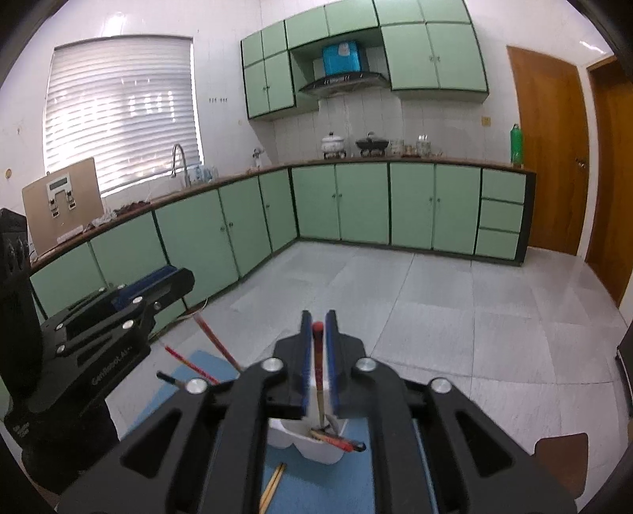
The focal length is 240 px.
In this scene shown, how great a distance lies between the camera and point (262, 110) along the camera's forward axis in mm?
2112

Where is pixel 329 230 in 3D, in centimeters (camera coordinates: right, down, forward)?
(11.5, -27.4, 226.1)

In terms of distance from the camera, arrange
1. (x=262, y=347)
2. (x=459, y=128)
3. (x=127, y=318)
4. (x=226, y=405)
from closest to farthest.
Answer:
(x=226, y=405) → (x=127, y=318) → (x=262, y=347) → (x=459, y=128)

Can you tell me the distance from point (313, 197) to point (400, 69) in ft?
4.530

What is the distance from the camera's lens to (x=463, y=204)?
1.543 meters

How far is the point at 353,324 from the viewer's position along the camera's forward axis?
1270 millimetres

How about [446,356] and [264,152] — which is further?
[264,152]

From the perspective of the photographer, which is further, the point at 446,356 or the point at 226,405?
the point at 446,356

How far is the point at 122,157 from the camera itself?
1.277 m

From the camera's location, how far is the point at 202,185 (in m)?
1.492

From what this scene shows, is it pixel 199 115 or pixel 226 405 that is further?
pixel 199 115

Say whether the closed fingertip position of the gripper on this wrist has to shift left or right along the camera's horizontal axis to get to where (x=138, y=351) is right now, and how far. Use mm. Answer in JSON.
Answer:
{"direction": "left", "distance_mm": 92}

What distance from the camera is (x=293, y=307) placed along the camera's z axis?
57.77 inches

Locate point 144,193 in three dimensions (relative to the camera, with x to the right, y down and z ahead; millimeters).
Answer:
(-1341, -513, 1490)

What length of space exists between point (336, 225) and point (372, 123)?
1.091 m

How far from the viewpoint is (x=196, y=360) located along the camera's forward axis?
0.459m

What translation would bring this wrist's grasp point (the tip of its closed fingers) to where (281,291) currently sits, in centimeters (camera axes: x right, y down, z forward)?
(-24.6, 17.8, 151.9)

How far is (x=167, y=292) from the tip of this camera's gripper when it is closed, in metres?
0.106

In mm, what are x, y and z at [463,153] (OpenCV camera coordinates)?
(1326, -967, 1770)

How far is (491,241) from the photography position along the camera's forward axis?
1.523 m

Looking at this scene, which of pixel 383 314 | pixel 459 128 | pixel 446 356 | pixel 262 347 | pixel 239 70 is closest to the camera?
pixel 446 356

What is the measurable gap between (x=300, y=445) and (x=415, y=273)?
160.1 cm

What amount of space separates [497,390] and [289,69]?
278.1 cm

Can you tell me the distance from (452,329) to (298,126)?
249.9 centimetres

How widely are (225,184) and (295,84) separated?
4.098ft

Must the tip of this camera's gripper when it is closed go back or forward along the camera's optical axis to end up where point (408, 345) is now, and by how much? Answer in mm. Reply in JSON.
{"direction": "forward", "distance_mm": 939}

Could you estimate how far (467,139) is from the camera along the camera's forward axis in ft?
5.559
